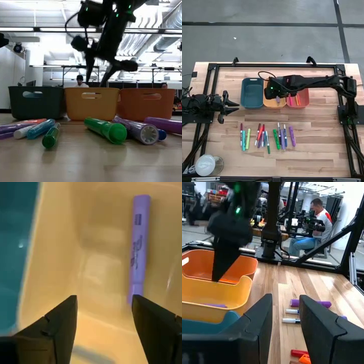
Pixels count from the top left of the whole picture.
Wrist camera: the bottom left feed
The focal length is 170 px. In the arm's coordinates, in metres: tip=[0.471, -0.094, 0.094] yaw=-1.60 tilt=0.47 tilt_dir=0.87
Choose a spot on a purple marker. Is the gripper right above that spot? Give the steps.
Purple marker: pixel (138, 247)
Going straight down, the gripper lands at: (126, 284)
Error right in the image ≈ 0.013 m
Error up in the image ≈ 0.040 m
Image right, in the arm's axes = (cos(yaw), sin(yaw)) = (cos(-1.60), sin(-1.60)) = (-0.029, -1.000)
Image up, in the arm's axes = (-sin(yaw), cos(yaw)) = (1.000, -0.029)
Move = error right × image right + error up × image up = 0.013 × (-0.029, -1.000) + 0.040 × (1.000, -0.029) = (0.040, -0.014) m
New position = tip + move = (0.471, -0.094) + (0.040, -0.014) = (0.511, -0.108) m
Distance to move = √(0.040² + (-0.014)²) = 0.042 m
Lined up (within 0.02 m)? 0.042 ≥ 0.02, so no
